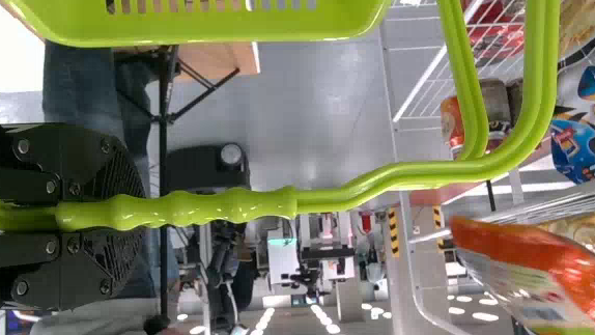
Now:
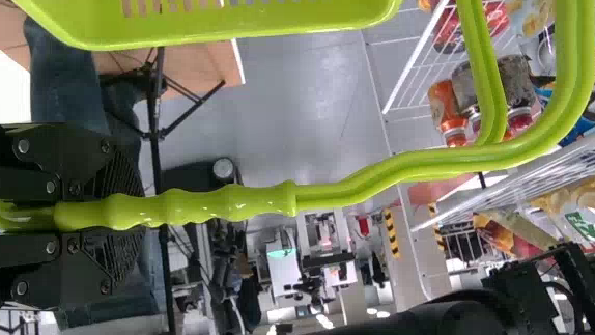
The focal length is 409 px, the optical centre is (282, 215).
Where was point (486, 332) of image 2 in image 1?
moved
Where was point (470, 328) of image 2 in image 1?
moved
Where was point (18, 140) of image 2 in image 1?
on the gripper
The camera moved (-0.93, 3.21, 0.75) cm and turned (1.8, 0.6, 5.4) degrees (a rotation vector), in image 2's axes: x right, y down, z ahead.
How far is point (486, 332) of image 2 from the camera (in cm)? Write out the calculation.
Same point in image 1: it moved, so can't triangulate
Depth by eye ≈ 37.5 cm
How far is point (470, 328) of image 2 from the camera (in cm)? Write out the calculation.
Same point in image 1: it moved, so can't triangulate
Depth by eye ≈ 37.4 cm
